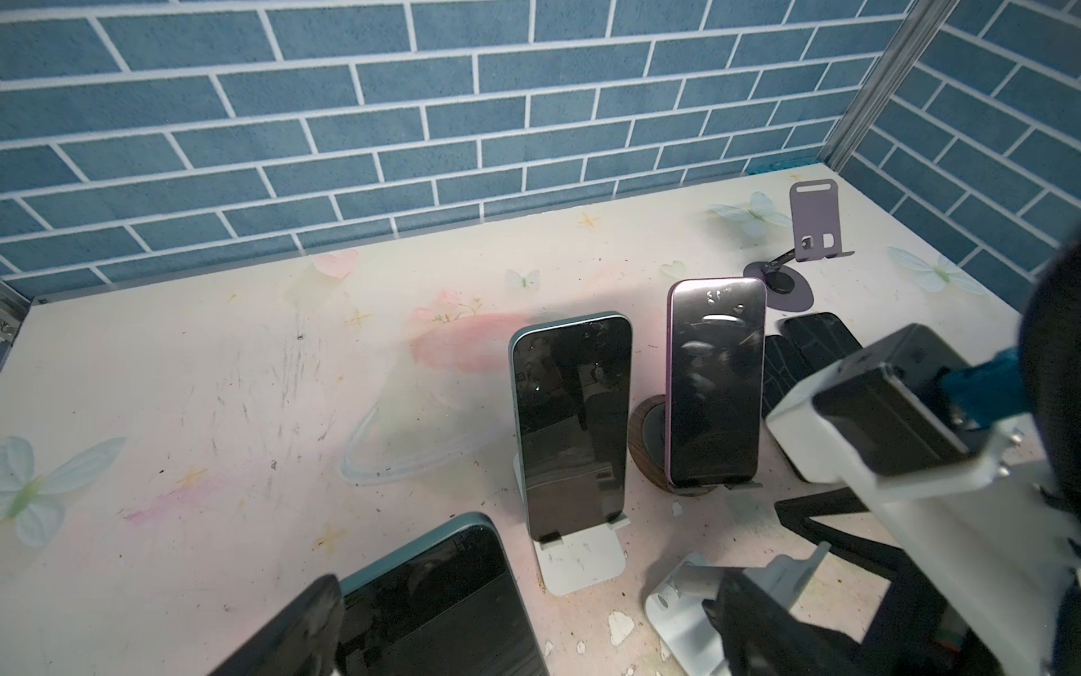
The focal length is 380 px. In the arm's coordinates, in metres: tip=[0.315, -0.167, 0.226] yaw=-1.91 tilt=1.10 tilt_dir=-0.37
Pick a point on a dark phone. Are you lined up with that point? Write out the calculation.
Dark phone: at (715, 308)
Going straight down, the gripper lands at: (515, 608)
Offset right in the picture ≈ 0.139 m
Offset up in the picture ≈ 0.171 m
Picture right, in the arm's axes = (cos(yaw), sin(yaw)) = (cos(-1.91), sin(-1.91)) = (-0.333, -0.943)
Picture up, in the arm's axes = (-sin(yaw), cos(yaw)) = (0.943, -0.333)
Move = offset right × picture right + offset up × picture up = 0.139 × (-0.333, -0.943) + 0.171 × (0.943, -0.333) = (0.115, -0.188) m
Target = tip + move = (0.315, -0.167) + (0.115, -0.188) = (0.430, -0.355) m
Distance to move = √(0.115² + (-0.188)²) = 0.220 m
Lined up (within 0.02 m)? 0.220 ≥ 0.02, so no
